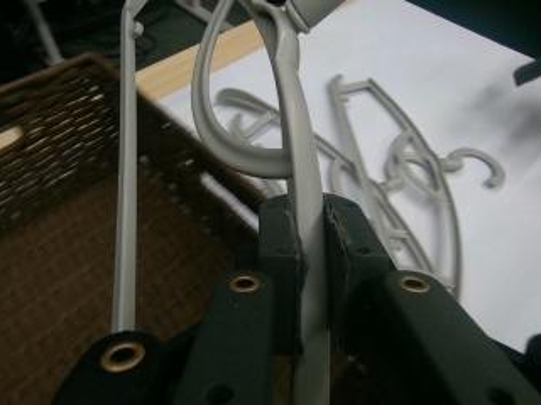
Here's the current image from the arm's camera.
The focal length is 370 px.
If I'm looking through this camera, how far away is the spot at (357, 274) (m)? No need to be exact.
=> 0.08 metres
Would the spot at (44, 368) be farther from the viewpoint than the spot at (323, 39)?
=> No
What's the front-to-back distance from the spot at (46, 243) to the spot at (472, 122), relative to the camera (m)? No need to be exact.
=> 0.15 metres
Say whether the spot at (528, 80) is located less than 0.3 metres from the camera that shot this.
=> No
depth of the spot at (421, 85)
I need it in m. No need to be exact.
=> 0.53 metres
Determine the distance from the spot at (357, 274) to the spot at (421, 85). I need it in m. No need to be exact.
=> 0.53 metres
Say how far the spot at (528, 80) is from the spot at (44, 368). I need it in m. No need to be exact.
=> 0.62 metres
